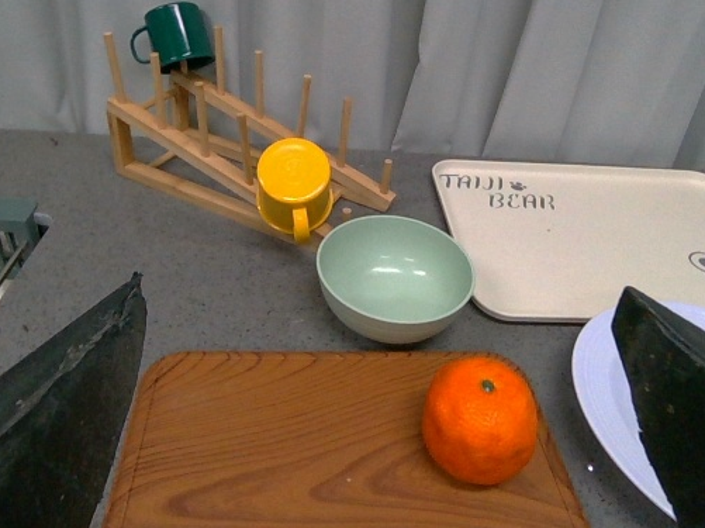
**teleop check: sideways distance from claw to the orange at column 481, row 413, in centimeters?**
Approximately 8.7 centimeters to the right.

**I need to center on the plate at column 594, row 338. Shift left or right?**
From what I can see, right.

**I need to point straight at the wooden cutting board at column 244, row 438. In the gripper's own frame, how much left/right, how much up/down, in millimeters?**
Shift 65 millimeters to the left and 272 millimeters down.

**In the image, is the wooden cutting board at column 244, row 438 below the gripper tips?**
Yes.

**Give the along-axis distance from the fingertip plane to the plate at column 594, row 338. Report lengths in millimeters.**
I'd say 266 millimeters.

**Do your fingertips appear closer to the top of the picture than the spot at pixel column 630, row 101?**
No.

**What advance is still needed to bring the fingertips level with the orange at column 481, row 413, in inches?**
6.0 inches in the pointing direction.

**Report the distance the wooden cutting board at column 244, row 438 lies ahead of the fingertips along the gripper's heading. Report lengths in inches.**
It's 6.9 inches.

